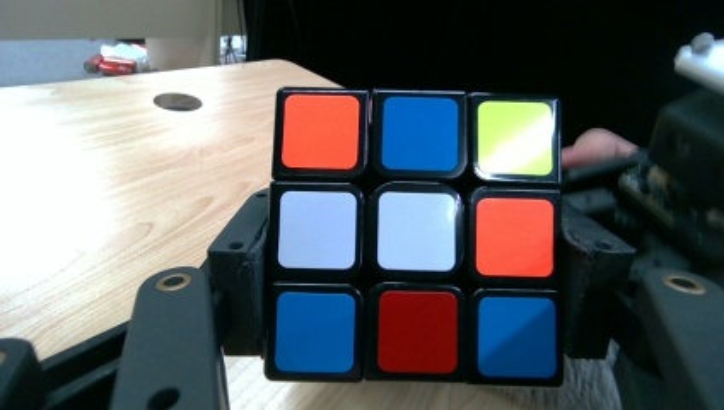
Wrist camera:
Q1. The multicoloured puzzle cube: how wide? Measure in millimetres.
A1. 64 mm

